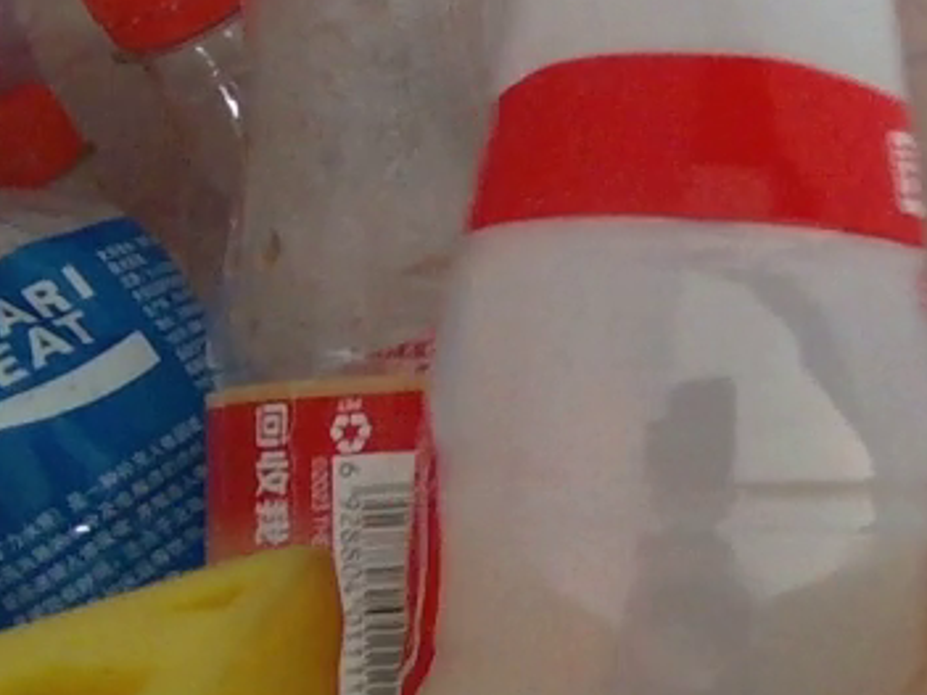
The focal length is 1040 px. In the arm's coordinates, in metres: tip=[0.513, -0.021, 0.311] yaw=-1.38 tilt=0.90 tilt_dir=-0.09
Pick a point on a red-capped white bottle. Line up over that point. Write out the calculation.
Red-capped white bottle: pixel (695, 344)
Where the gripper would land: (632, 603)
Offset right in the image ≈ -0.003 m
Offset up in the image ≈ 0.018 m
Image right, in the arm's axes = (cos(yaw), sin(yaw)) = (cos(-1.38), sin(-1.38)) = (0.190, -0.982)
Image up, in the arm's axes = (-sin(yaw), cos(yaw)) = (0.982, 0.190)
Move = offset right × image right + offset up × image up = -0.003 × (0.190, -0.982) + 0.018 × (0.982, 0.190) = (0.017, 0.006) m
Target = tip + move = (0.513, -0.021) + (0.017, 0.006) = (0.530, -0.015) m
Length of the move = √(0.017² + 0.006²) = 0.018 m
Already lined up (within 0.02 m)? 0.018 < 0.02, so yes
